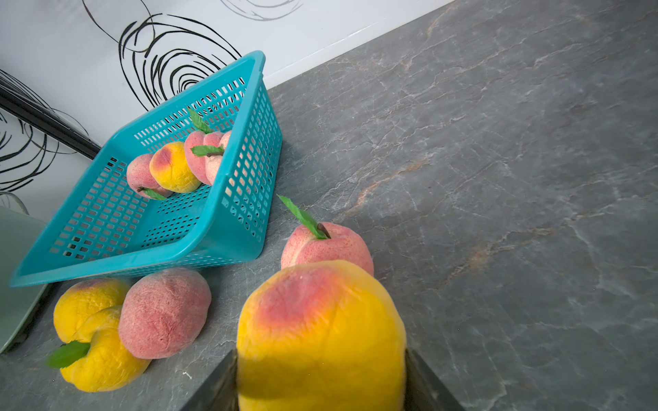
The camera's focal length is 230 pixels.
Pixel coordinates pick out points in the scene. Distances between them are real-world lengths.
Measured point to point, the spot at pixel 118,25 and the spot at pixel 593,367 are 76.0 cm apart.
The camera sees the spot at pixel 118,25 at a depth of 45.1 cm.
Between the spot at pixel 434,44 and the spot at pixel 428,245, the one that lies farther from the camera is the spot at pixel 434,44.
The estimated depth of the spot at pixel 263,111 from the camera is 28.6 cm.
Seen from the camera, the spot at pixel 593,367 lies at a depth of 12.7 cm.
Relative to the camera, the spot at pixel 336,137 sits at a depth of 31.2 cm.
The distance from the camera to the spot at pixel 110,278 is 29.8 cm.
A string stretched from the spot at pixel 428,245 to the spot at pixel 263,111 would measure 23.3 cm.
